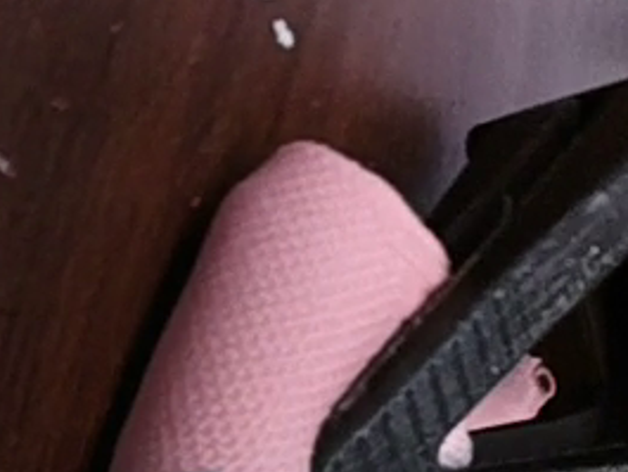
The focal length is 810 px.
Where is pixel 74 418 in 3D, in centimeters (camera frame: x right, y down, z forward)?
(-2.8, 2.1, 8.9)

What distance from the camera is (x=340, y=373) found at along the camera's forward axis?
0.285ft

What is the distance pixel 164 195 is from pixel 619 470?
0.222ft

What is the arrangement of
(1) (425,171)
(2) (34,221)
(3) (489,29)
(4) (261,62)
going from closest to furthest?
1. (2) (34,221)
2. (4) (261,62)
3. (1) (425,171)
4. (3) (489,29)

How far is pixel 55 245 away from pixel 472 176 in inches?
2.77

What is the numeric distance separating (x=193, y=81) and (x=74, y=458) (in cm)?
4.9

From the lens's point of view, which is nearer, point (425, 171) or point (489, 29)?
point (425, 171)

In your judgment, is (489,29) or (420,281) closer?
(420,281)

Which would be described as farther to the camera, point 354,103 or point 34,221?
point 354,103

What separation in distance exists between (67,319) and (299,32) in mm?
57

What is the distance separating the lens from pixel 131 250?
9.4 centimetres

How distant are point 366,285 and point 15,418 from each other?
41mm

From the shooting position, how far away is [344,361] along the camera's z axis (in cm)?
8.7

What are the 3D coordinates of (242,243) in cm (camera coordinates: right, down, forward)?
(-0.8, 0.1, 8.9)

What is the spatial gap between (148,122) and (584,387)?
0.082m

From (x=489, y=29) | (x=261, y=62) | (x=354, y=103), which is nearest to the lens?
(x=261, y=62)

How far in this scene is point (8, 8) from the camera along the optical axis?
0.075 m

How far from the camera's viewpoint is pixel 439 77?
0.529 ft

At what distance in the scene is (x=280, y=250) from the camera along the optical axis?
0.288ft

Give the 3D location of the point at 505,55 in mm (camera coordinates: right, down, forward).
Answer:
(48, -44, 194)

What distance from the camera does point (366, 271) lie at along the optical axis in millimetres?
90

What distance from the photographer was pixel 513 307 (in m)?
0.091

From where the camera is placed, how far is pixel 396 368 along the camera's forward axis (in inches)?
3.50
